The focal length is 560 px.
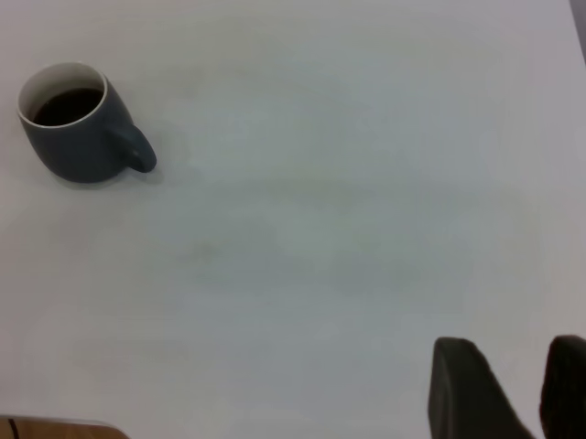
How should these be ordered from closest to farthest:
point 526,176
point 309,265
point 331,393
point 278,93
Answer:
1. point 331,393
2. point 309,265
3. point 526,176
4. point 278,93

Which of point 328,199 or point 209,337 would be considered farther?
point 328,199

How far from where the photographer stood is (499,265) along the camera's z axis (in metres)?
0.518

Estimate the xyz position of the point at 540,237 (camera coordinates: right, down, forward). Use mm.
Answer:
(240, 12, 533)

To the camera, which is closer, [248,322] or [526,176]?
[248,322]

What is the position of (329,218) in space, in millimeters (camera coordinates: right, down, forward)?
(40, -6, 545)

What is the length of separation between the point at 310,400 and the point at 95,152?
30.1 cm

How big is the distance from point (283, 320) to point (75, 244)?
8.34 inches

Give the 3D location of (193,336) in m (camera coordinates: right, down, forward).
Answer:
(-0.082, 0.098, 0.486)

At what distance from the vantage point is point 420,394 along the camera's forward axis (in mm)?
460

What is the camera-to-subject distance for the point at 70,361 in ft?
1.562

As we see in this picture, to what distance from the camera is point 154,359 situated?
47.6cm

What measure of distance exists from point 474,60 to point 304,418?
0.449 metres

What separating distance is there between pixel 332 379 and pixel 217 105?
323 mm

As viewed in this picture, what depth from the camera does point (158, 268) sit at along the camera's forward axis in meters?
0.519

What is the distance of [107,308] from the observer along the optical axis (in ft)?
1.638

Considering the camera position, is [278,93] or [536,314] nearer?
[536,314]

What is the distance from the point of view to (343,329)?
0.488 meters

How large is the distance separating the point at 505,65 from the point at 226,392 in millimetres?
479

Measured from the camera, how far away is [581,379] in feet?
0.368

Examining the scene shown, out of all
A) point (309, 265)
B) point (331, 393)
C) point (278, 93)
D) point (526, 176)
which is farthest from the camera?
point (278, 93)

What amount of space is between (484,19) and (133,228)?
19.19 inches

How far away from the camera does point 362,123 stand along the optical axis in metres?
0.604
